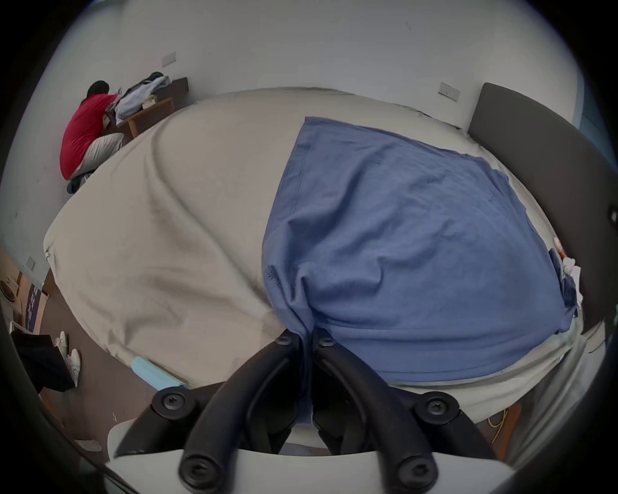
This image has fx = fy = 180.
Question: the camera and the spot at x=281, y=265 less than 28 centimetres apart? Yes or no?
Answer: yes

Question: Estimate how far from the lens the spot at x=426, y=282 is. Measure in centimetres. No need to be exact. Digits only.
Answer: 15

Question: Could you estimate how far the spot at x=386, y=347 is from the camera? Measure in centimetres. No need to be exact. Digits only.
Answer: 12

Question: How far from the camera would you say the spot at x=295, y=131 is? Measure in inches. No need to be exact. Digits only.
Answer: 14

